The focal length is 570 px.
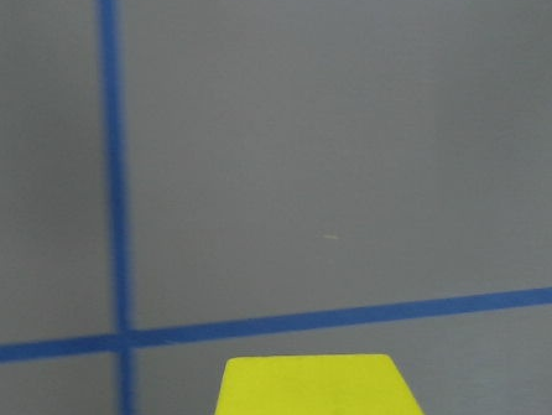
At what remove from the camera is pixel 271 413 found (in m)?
0.13

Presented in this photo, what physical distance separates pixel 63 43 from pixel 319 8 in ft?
0.45

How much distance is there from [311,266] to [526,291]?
0.13 m

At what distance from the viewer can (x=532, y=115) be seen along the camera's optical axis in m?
0.33

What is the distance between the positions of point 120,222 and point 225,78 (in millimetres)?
95

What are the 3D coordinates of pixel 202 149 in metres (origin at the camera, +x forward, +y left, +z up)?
(0.310, 0.040, 0.031)

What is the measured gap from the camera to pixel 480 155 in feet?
1.09

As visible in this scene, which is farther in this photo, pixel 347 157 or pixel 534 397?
pixel 534 397

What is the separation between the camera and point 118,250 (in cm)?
30.8

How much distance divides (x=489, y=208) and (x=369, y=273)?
80 mm

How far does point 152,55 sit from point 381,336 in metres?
0.20

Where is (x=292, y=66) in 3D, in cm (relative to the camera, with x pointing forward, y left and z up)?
(31.3, -0.9, 7.7)

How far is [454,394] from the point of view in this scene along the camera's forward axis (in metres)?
0.34

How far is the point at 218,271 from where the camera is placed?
1.039ft

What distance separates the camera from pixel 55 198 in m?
0.30

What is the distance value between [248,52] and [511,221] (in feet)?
0.59

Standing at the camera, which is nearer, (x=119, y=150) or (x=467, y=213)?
(x=119, y=150)

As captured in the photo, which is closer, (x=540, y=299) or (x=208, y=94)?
(x=208, y=94)

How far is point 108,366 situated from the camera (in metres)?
0.31

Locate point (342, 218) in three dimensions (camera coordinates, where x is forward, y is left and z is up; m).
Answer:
(0.323, -0.037, -0.006)

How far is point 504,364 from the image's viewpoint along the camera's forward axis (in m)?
0.34
